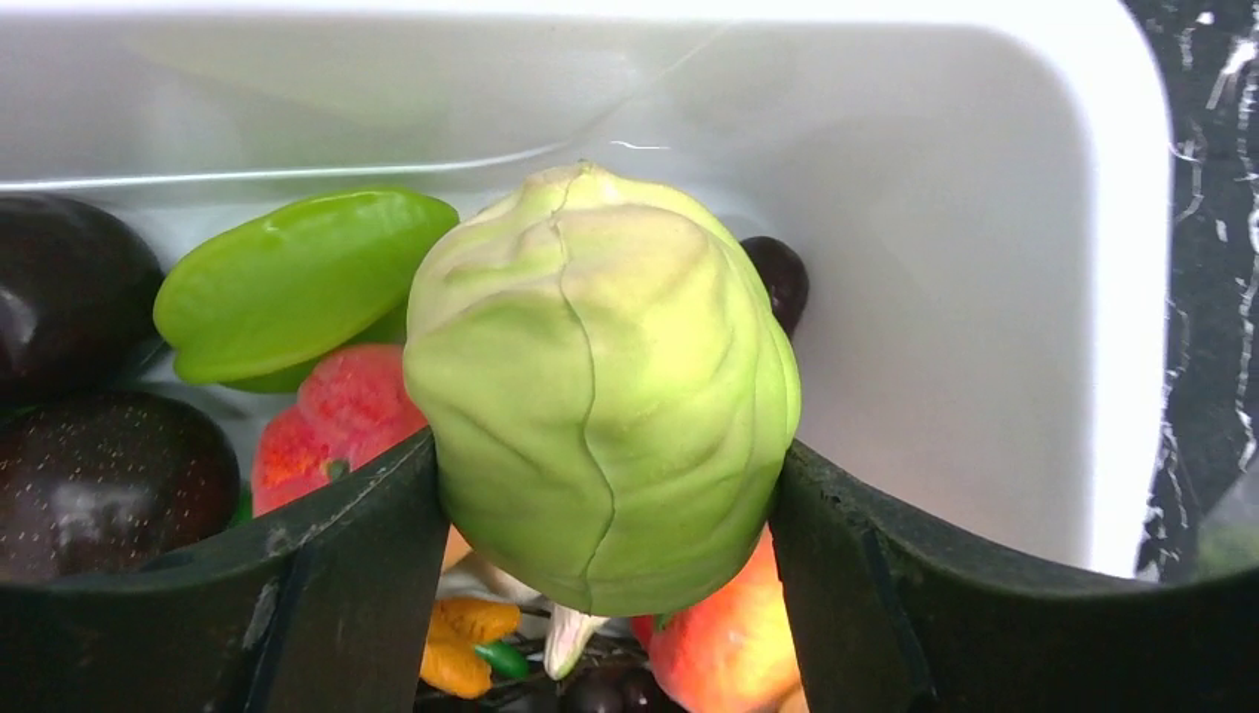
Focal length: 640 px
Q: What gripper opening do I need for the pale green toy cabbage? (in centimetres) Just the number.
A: 7.0
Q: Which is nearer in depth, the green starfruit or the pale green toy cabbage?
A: pale green toy cabbage
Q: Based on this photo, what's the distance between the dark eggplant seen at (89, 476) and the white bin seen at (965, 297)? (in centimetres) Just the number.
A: 23.2
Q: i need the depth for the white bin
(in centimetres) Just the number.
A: 15.6
